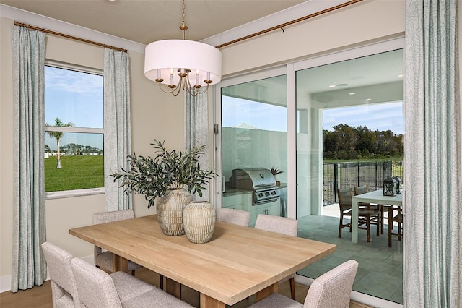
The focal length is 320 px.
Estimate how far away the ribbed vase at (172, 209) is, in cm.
233.4
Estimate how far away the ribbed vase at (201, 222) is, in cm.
211.3
